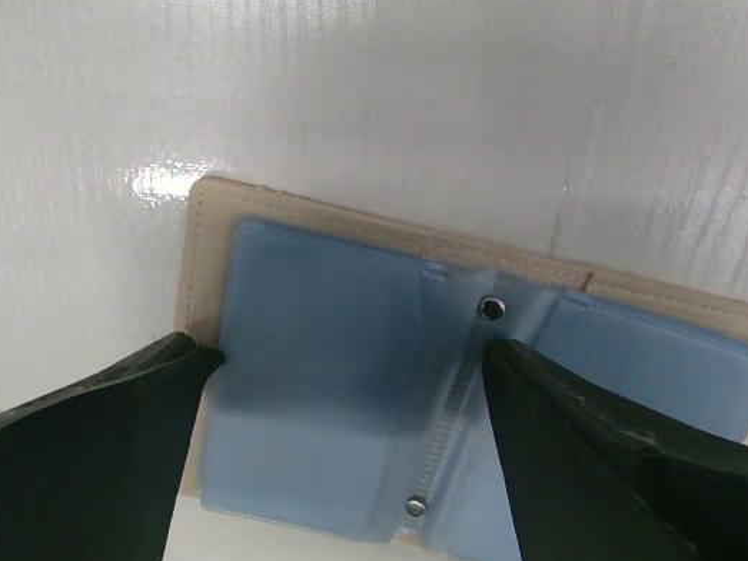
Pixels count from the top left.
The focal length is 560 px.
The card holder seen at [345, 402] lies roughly 1.8 cm from the fingertips.
